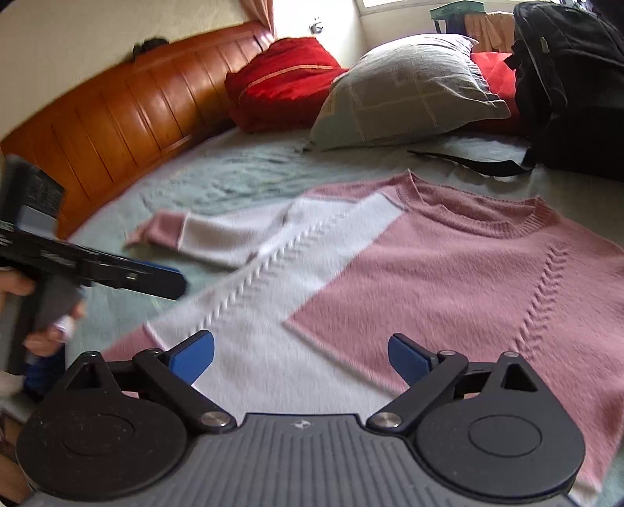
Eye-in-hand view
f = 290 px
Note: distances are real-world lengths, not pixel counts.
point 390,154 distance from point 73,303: 519 millimeters
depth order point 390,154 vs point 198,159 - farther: point 198,159
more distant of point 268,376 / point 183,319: point 183,319
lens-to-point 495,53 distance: 570 millimeters
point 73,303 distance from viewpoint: 175 millimeters
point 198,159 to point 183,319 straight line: 842 millimeters
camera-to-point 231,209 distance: 488 millimeters
